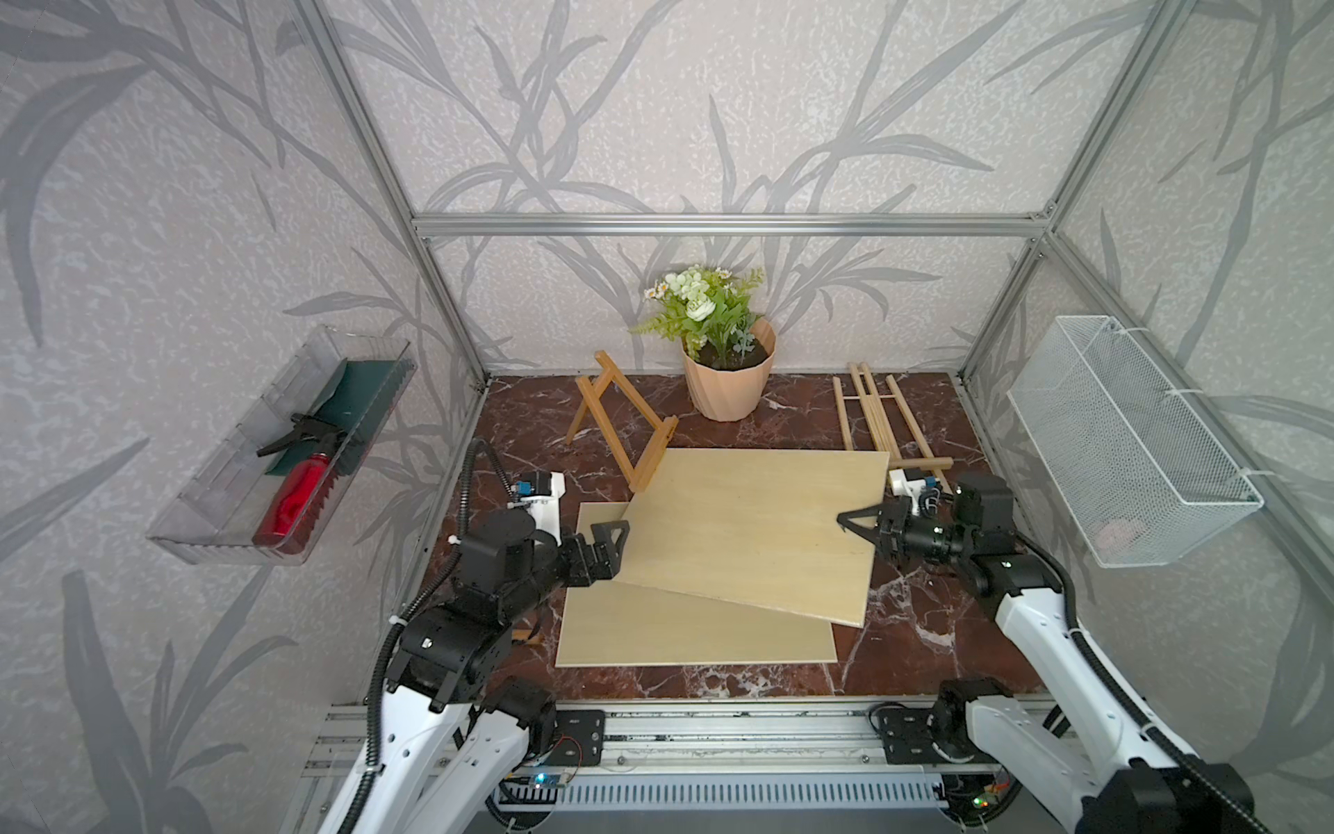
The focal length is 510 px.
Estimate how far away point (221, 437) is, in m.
0.605
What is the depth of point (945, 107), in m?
0.831
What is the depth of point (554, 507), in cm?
61.5
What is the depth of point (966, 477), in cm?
64.9
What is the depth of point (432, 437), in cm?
107.6
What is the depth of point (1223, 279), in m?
0.668
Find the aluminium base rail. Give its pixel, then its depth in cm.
(819, 759), 73.7 cm
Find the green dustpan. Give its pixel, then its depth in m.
(366, 397), 0.694 m
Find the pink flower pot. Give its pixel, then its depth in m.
(729, 383), 1.013 m
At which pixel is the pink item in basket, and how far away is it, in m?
(1111, 534), 0.727 m
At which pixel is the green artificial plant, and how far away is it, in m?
(706, 308), 0.922 m
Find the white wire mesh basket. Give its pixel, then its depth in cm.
(1157, 488), 61.6 cm
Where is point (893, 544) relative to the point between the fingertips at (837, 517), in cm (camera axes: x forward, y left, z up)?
-7.4, -5.5, -2.2
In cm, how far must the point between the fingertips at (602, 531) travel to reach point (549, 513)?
10.9
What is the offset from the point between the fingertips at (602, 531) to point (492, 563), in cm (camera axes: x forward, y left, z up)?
-22.4, 5.9, 1.9
